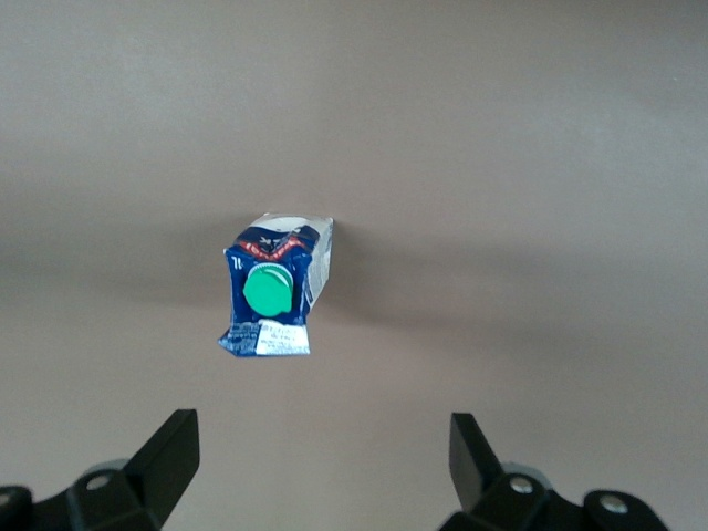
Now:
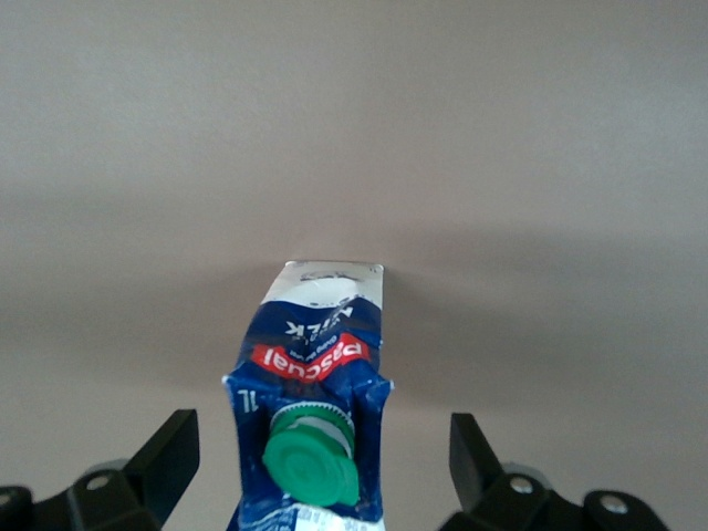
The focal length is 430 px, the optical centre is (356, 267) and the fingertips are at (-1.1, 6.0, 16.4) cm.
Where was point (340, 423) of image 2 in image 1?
[285, 274]
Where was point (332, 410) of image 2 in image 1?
[281, 269]
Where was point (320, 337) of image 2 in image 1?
[279, 243]
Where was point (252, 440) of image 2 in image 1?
[238, 283]
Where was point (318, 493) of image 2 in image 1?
[270, 307]
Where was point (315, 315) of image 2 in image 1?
[278, 235]
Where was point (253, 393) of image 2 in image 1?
[239, 259]
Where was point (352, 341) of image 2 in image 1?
[295, 239]
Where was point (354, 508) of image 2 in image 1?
[290, 314]
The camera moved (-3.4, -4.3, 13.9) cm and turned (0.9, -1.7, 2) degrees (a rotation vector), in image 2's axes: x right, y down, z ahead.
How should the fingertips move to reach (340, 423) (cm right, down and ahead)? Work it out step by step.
In image 1: (285, 274)
Lens distortion: small
Corrected for the turn = (285, 274) rotated by (-0.9, 1.7, -2) degrees = (298, 283)
Parallax in y = 283 − 423 = -140 px
Pixels from centre = 283 − 267 = 16 px
Depth = (focal length × move down − pixels from centre × move ahead) / parallax = (430 × (-4.3) − 16 × 13.9) / (-140) = (-1849 − 222.4) / (-140) = -2071.4 / (-140) = 14.8 cm
Right of the camera = (x − centre x) × depth / focal length = (340 − 356) × 14.8 / 430 = -0.6 cm
Down from the camera = (y − centre y) × depth / focal length = (423 − 267) × 14.8 / 430 = 5.4 cm
Offset = (right, down, depth) − fingertips = (-0.6, 5.4, 14.8) − (-1.1, 6.0, 16.4) = (0.5, -0.6, -1.6) cm
Between the fingers? yes
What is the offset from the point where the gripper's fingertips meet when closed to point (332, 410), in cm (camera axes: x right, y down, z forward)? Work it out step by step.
In image 1: (281, 269)
Lens distortion: small
Corrected for the turn = (281, 269) rotated by (-0.9, 1.7, -2) degrees = (294, 278)
Parallax in y = 278 − 410 = -132 px
Pixels from centre = 278 − 267 = 11 px
Depth = (focal length × move down − pixels from centre × move ahead) / parallax = (430 × (-4.3) − 11 × 13.9) / (-132) = (-1849 − 152.9) / (-132) = -2001.9 / (-132) = 15.2 cm
Right of the camera = (x − centre x) × depth / focal length = (332 − 356) × 15.2 / 430 = -0.8 cm
Down from the camera = (y − centre y) × depth / focal length = (410 − 267) × 15.2 / 430 = 5.1 cm
Offset = (right, down, depth) − fingertips = (-0.8, 5.1, 15.2) − (-1.1, 6.0, 16.4) = (0.3, -0.9, -1.2) cm
Between the fingers? yes
